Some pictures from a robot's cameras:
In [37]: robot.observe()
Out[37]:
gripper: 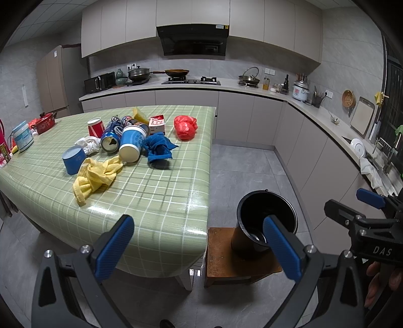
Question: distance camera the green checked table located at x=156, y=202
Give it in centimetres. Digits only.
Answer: 27.0

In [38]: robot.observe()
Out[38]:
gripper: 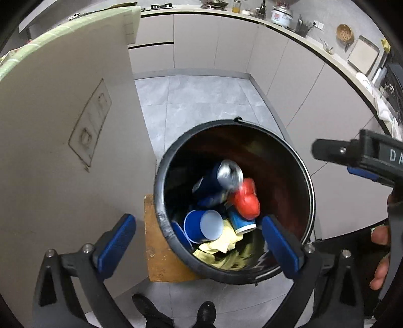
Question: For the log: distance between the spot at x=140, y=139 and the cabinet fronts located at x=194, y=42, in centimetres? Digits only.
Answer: 124.4

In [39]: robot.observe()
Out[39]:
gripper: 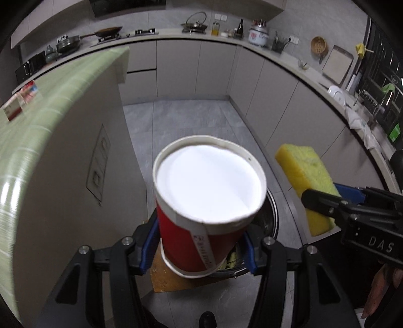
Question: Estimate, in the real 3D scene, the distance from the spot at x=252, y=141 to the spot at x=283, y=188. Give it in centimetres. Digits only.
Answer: 54.9

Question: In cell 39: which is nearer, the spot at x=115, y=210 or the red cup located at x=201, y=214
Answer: red cup located at x=201, y=214

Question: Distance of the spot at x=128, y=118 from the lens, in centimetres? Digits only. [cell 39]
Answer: 142.0

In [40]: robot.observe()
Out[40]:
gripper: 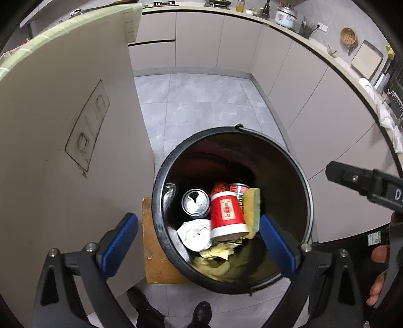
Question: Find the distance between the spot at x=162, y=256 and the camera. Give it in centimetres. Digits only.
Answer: 35.0

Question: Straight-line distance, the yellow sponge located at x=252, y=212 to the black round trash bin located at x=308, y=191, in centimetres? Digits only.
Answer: 11.7

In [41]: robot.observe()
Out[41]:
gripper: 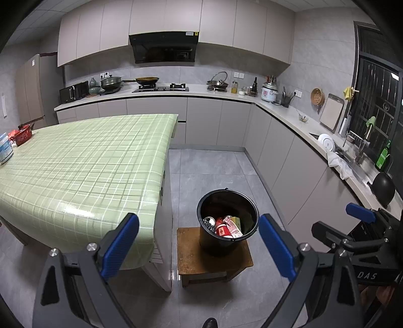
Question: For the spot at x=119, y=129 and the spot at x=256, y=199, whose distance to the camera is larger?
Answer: spot at x=256, y=199

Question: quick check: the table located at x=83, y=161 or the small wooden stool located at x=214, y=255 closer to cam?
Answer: table

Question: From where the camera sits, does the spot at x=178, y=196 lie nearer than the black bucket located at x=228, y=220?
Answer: no

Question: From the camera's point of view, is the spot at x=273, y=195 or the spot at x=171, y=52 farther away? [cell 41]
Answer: spot at x=171, y=52

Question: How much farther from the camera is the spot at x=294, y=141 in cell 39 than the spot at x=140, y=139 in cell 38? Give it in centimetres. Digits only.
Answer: 28.6

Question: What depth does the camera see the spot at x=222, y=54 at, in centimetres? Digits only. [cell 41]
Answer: 172.5

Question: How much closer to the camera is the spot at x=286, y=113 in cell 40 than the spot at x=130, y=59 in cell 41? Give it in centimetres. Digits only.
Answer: 67.1

